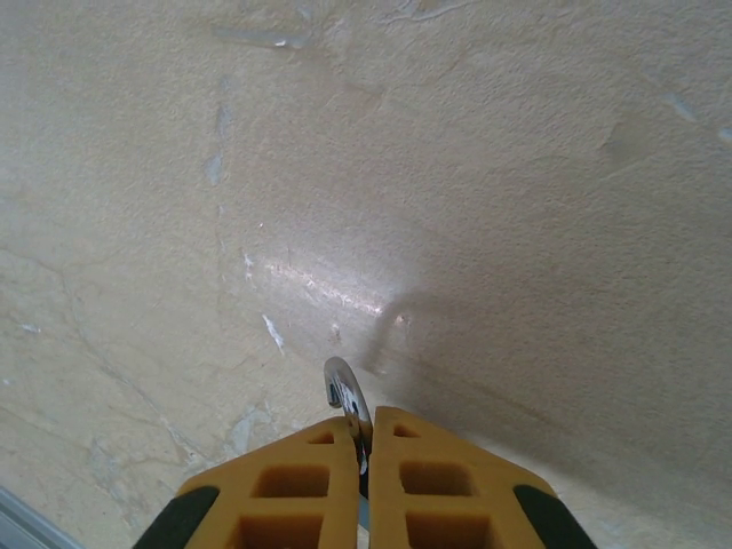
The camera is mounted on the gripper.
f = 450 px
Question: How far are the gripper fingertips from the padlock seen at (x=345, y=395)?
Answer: The gap between the jaw tips and the padlock seen at (x=345, y=395) is about 0.5 in.

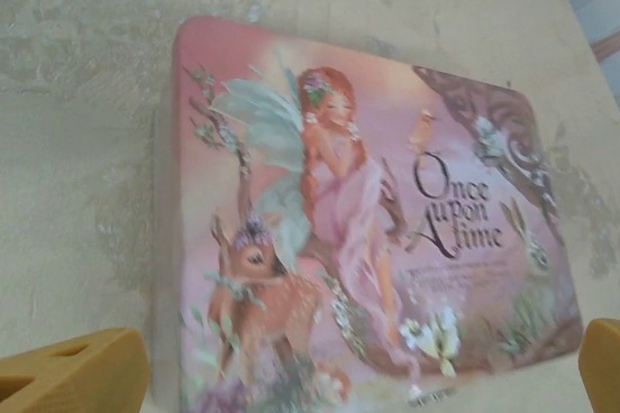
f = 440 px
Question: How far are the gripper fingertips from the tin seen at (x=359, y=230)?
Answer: The gap between the jaw tips and the tin seen at (x=359, y=230) is about 4.6 in.

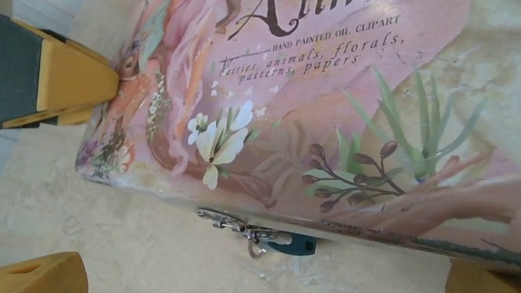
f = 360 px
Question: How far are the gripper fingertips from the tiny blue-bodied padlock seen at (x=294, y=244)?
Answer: The gap between the jaw tips and the tiny blue-bodied padlock seen at (x=294, y=244) is about 3.0 in.

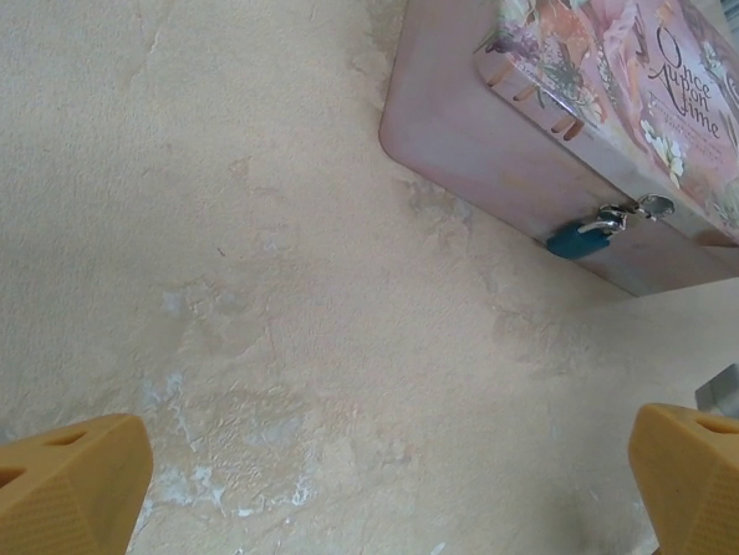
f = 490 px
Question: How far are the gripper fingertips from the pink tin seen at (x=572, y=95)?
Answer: The gap between the jaw tips and the pink tin seen at (x=572, y=95) is about 6.5 in.

